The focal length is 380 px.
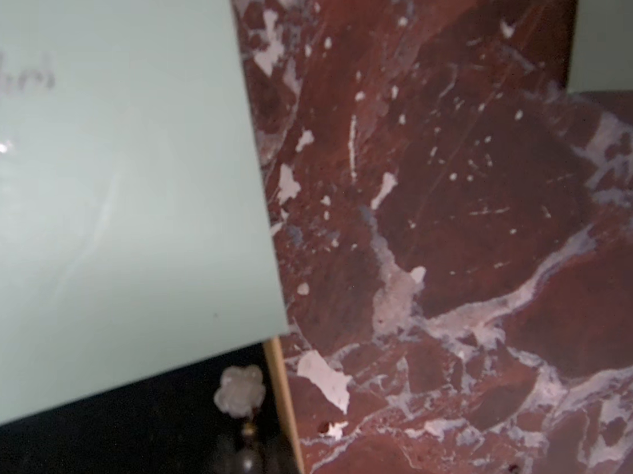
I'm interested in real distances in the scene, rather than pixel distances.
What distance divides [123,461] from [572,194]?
0.489ft

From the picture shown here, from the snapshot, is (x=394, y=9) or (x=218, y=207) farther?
(x=394, y=9)

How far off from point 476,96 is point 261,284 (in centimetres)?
8.3

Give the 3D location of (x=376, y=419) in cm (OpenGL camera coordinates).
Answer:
(1.9, -5.9, -14.0)

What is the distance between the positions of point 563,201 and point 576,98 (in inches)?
1.16

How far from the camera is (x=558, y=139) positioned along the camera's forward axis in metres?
0.13

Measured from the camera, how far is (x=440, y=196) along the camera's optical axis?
0.12 meters

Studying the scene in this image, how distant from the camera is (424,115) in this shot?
111mm

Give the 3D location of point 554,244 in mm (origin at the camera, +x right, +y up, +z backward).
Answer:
(76, -2, -143)

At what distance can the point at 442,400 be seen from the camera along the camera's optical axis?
5.83 inches

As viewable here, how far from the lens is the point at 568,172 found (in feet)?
0.45

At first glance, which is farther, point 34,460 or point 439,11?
point 439,11

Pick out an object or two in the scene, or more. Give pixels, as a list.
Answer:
- earring [239, 393]

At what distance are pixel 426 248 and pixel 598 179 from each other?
62 millimetres

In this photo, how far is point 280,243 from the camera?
10.6 centimetres

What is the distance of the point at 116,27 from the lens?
47 mm

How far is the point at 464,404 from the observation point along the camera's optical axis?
153 millimetres

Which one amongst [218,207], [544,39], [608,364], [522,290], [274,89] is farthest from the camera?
[608,364]
